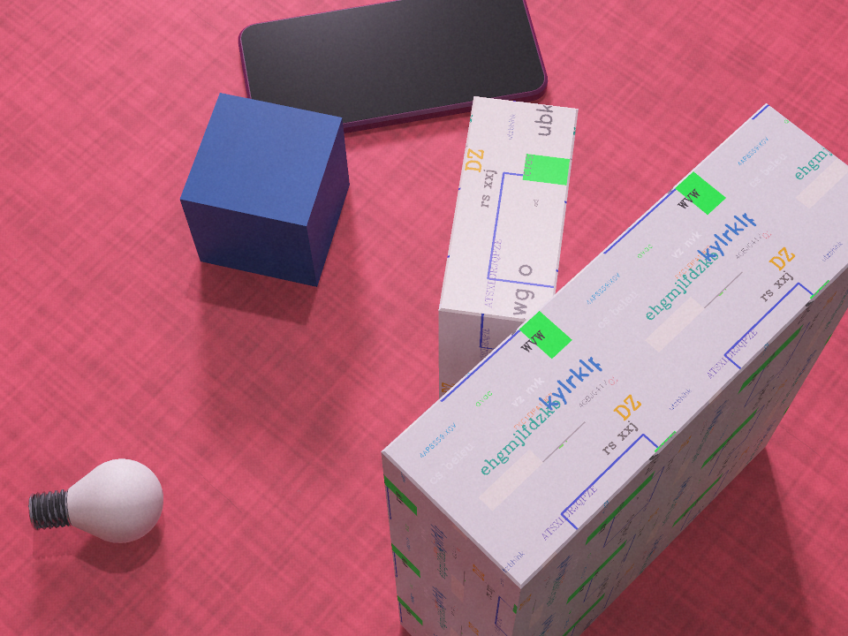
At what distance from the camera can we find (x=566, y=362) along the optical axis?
425 mm

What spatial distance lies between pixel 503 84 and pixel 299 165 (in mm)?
137

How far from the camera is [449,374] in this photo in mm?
528

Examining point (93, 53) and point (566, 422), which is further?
point (93, 53)

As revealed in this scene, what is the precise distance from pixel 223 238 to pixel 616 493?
306 mm

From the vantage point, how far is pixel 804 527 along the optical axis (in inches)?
24.57

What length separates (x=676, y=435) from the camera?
415 mm

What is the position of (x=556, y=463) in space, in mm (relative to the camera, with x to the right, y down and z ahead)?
(39, 43, 411)

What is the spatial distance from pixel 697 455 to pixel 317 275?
251 mm

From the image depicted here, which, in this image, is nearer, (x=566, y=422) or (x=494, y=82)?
(x=566, y=422)

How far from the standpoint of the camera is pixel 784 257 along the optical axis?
0.44m

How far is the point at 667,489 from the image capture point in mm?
485

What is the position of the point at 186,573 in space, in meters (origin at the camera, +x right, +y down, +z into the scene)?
(-0.105, 0.113, 0.618)

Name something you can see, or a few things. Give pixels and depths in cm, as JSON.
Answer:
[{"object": "box", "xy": [503, 228], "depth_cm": 49.4}, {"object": "bulb", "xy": [103, 503], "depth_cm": 59.6}]

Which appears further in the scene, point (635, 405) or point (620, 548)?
point (620, 548)

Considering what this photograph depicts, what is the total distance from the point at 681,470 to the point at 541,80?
0.990 ft

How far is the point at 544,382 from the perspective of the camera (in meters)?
0.42

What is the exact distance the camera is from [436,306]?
26.55 inches
